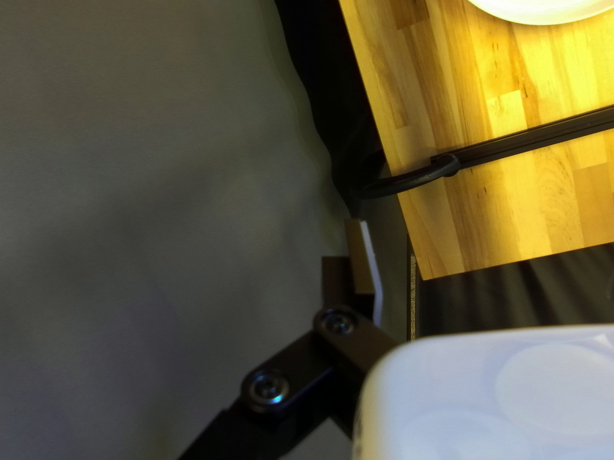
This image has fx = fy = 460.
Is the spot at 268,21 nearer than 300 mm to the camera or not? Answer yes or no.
No
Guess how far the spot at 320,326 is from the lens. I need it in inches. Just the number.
4.0
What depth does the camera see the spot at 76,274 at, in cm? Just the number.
26.5
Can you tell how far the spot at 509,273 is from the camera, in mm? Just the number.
556
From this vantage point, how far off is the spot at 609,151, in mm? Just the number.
488
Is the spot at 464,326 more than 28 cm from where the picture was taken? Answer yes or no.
Yes
